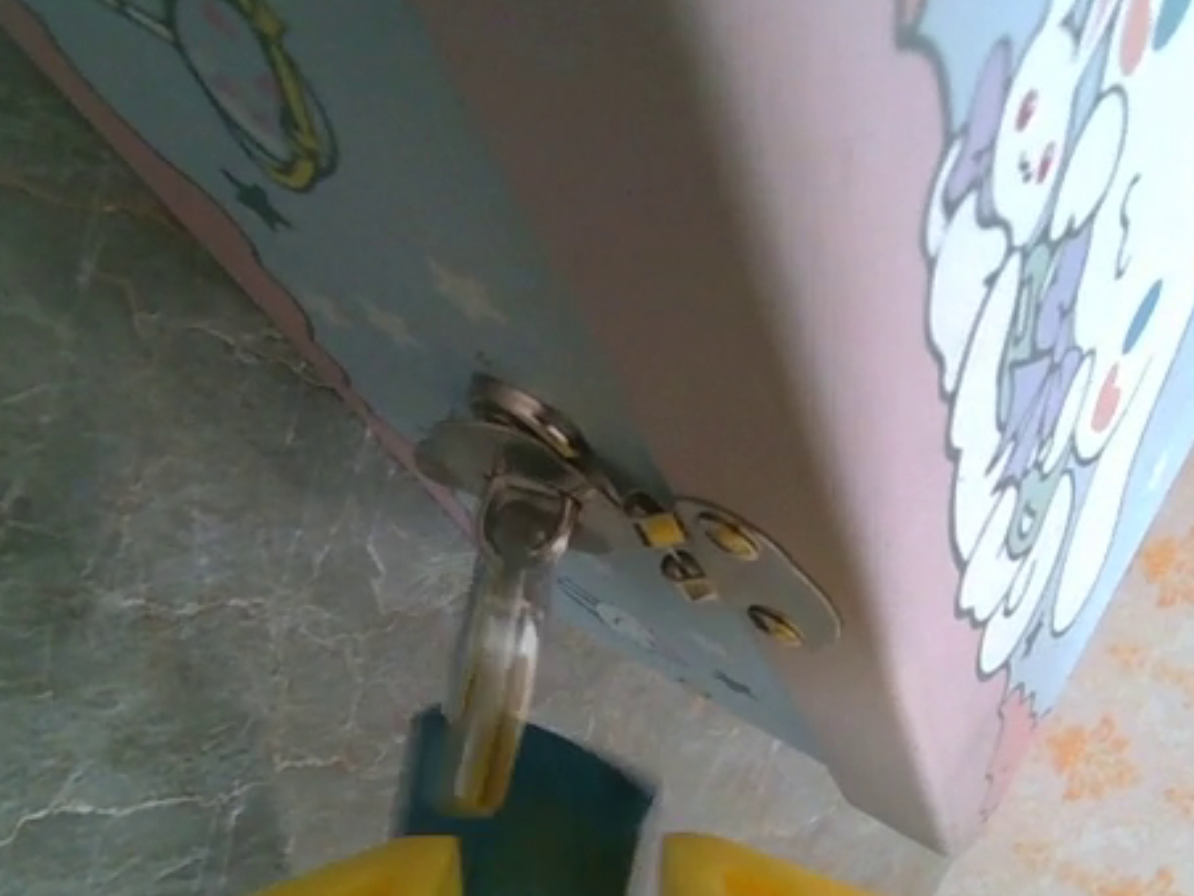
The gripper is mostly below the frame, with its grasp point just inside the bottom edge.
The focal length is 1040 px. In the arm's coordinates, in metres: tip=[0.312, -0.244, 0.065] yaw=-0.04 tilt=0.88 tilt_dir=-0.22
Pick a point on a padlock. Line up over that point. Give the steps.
Padlock: at (532, 812)
Going straight down, the gripper lands at: (557, 886)
Error right in the image ≈ 0.002 m
Error up in the image ≈ 0.005 m
Image right, in the arm's axes = (cos(yaw), sin(yaw)) = (cos(-0.04), sin(-0.04)) = (0.999, -0.040)
Image up, in the arm's axes = (-sin(yaw), cos(yaw)) = (0.040, 0.999)
Move = error right × image right + error up × image up = 0.002 × (0.999, -0.040) + 0.005 × (0.040, 0.999) = (0.002, 0.005) m
Target = tip + move = (0.312, -0.244) + (0.002, 0.005) = (0.314, -0.239) m
Distance to move = √(0.002² + 0.005²) = 0.005 m
Lined up to begin with (within 0.02 m)? 0.005 < 0.02, so yes
